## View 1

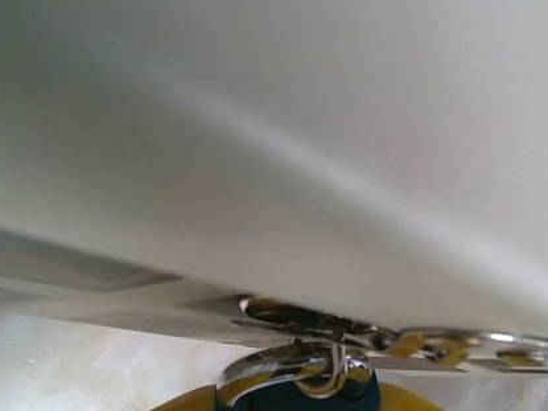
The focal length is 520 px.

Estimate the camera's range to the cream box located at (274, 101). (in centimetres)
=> The camera is 4.1 centimeters from the cream box located at (274, 101).
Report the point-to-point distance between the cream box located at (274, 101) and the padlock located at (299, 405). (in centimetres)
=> I get 5.3 centimeters.
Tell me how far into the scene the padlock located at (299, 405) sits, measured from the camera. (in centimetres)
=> About 7.8 centimeters.
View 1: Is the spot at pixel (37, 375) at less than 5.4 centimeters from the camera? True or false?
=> false
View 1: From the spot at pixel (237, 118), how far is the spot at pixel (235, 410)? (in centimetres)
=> approx 5.3 centimeters
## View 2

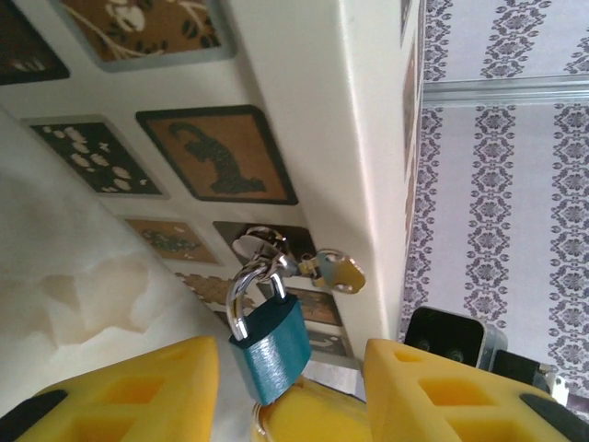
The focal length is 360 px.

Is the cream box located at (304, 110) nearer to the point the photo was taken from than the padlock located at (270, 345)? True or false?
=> true
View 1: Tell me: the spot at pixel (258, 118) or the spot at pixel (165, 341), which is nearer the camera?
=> the spot at pixel (258, 118)
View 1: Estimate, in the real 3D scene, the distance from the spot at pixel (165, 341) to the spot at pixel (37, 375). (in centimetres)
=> It comes to 3.7 centimeters.
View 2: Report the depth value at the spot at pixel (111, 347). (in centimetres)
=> Depth: 12.0 centimeters.
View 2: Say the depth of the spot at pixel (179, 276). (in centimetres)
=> The camera is 14.6 centimeters from the spot at pixel (179, 276).
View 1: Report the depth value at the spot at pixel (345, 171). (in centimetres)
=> 4.5 centimeters, roughly.
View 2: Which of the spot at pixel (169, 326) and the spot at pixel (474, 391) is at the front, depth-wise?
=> The spot at pixel (474, 391) is nearer the lens.
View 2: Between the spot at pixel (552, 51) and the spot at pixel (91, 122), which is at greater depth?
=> Farther: the spot at pixel (552, 51)
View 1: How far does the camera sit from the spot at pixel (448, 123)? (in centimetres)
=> Roughly 5.1 centimeters.
